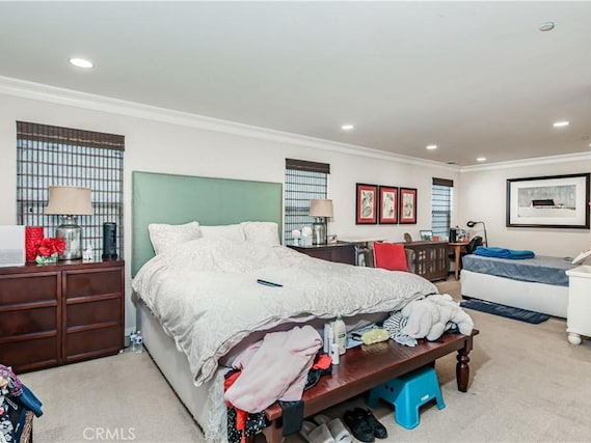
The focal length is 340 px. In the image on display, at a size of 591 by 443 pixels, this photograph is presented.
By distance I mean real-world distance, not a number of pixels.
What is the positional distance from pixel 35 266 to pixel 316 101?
292 cm

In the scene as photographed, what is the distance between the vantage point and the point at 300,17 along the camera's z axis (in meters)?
1.98

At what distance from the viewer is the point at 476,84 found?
9.96 feet

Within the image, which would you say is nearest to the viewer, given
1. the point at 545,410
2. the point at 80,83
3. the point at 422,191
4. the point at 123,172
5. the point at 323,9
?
the point at 323,9

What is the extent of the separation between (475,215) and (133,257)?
23.0 ft

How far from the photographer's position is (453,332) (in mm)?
2595

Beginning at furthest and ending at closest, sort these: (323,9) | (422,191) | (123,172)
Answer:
1. (422,191)
2. (123,172)
3. (323,9)

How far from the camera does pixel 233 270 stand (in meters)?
2.89

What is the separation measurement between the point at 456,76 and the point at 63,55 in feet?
9.97

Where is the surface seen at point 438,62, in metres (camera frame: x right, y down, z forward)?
(1.07, -1.20, 2.61)

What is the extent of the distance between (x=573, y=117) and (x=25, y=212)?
583cm

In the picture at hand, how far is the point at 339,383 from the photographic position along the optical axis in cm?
185

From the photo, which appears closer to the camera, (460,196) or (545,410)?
(545,410)

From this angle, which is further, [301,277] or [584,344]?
[584,344]

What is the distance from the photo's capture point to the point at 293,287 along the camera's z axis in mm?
2218

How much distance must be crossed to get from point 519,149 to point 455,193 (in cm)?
204

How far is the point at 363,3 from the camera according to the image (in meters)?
1.87

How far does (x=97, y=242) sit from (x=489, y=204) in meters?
7.37

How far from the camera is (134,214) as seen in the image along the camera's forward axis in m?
3.53

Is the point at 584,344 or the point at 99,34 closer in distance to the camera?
the point at 99,34

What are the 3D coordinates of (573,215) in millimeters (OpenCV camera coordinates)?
(5007, -112, 6336)

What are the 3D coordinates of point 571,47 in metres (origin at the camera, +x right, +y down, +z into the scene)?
(1.86, -1.17, 2.36)

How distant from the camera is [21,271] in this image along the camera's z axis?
263cm
